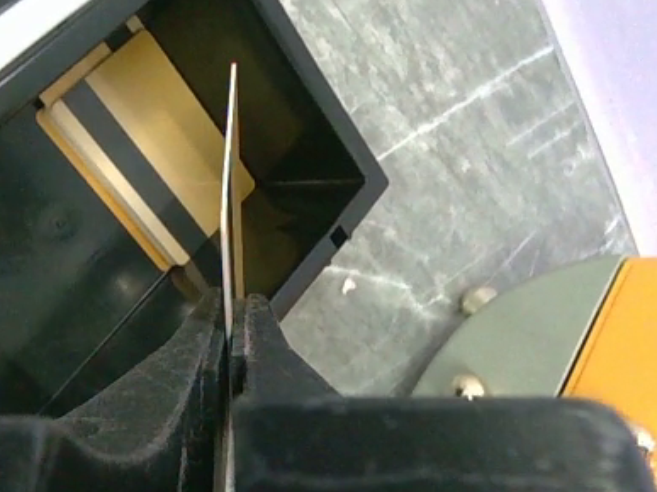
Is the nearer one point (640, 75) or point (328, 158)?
point (328, 158)

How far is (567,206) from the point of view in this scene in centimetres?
51.0

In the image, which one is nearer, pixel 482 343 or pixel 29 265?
pixel 29 265

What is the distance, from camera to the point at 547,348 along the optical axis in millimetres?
346

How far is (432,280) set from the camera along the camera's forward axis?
1.350ft

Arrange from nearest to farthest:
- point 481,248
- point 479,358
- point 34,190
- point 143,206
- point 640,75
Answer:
point 34,190 < point 143,206 < point 479,358 < point 481,248 < point 640,75

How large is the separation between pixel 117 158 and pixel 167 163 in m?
0.02

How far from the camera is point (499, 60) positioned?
1.460ft

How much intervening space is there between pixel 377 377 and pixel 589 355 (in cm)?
11.2

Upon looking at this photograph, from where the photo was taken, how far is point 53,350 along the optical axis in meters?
0.25

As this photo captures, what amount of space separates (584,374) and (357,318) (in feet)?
0.38

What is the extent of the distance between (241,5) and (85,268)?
0.12 meters

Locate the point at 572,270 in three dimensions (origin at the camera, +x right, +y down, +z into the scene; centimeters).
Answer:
(13.0, 1.3, 37.3)

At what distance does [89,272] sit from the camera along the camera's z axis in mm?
262

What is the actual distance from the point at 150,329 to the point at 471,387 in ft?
0.54

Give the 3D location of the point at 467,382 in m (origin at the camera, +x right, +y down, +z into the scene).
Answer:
(0.069, 0.068, 0.345)

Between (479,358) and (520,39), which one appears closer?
(479,358)

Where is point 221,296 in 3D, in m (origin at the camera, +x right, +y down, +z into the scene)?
(-0.022, 0.010, 0.137)

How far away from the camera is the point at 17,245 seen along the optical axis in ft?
0.79

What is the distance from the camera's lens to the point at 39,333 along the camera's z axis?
0.25 metres

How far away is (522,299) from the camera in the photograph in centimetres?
37.7

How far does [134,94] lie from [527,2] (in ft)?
1.02

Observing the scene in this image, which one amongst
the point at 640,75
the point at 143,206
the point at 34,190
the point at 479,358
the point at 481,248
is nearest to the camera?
the point at 34,190
